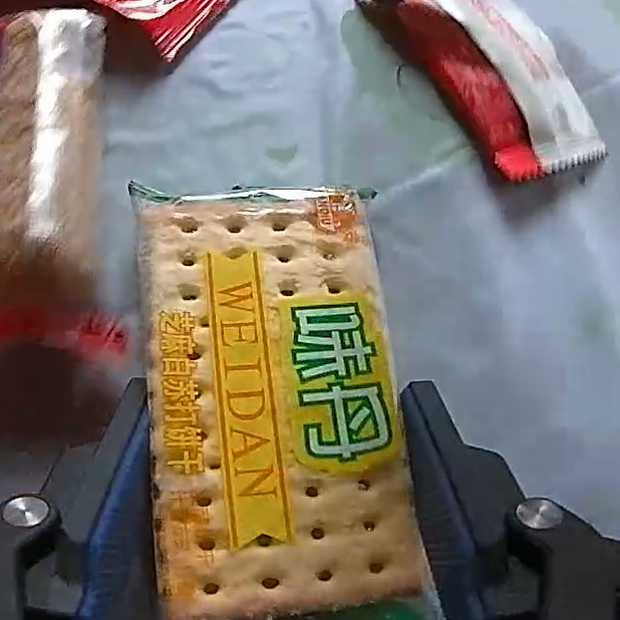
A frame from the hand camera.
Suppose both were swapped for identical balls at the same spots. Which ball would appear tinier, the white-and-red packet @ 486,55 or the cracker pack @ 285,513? The white-and-red packet.
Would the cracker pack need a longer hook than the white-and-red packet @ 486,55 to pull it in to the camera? No.
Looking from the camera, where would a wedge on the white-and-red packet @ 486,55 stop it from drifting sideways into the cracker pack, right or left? Left.
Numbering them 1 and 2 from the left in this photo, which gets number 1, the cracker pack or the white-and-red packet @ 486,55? The cracker pack.
